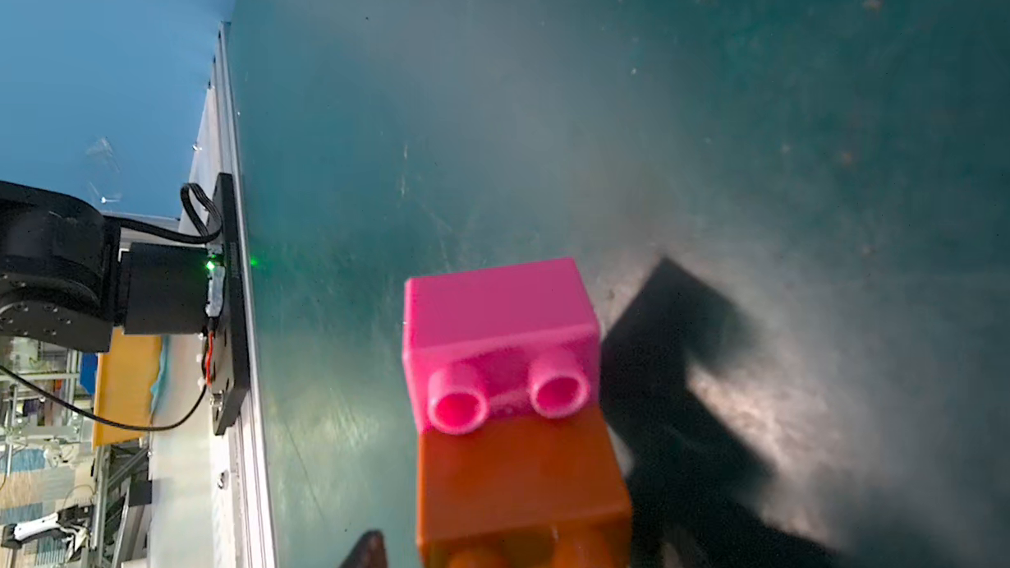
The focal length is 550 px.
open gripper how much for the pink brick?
2.9 cm
